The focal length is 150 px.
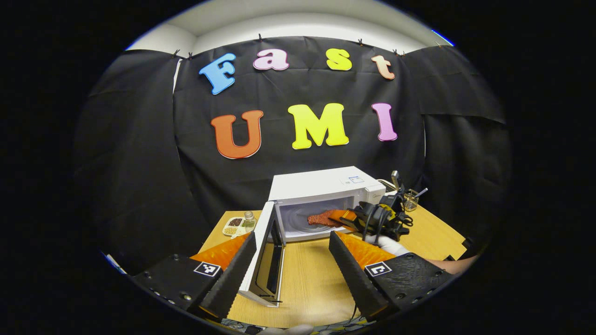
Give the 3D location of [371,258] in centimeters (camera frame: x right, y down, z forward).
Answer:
(5.8, 7.7, 8.5)

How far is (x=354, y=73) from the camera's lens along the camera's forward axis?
2.408ft

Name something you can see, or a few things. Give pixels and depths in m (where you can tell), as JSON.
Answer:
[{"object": "wooden table", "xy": [307, 284]}, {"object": "white microwave", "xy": [326, 186], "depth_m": 0.484}, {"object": "door", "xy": [263, 253], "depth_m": 0.247}, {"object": "meat", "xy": [323, 217]}]

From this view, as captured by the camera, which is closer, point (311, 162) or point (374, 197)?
point (374, 197)

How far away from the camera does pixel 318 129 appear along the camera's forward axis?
2.645 ft

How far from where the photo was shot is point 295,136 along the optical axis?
31.48 inches

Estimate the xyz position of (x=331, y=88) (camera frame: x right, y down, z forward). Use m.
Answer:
(0.211, -0.560, 0.759)

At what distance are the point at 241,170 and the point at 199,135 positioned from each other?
0.351 meters

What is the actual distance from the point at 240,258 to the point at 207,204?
35.20 inches

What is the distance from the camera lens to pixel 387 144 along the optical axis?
0.839 metres

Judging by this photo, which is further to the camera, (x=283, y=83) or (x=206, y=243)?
(x=283, y=83)

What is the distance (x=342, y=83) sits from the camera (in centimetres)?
75.1

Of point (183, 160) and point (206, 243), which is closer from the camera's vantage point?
point (206, 243)

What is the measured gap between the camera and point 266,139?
2.556ft

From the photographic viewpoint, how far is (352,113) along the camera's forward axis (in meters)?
0.803

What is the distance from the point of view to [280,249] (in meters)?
0.444

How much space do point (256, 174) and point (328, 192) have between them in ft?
1.600

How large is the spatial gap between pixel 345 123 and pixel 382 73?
0.579m
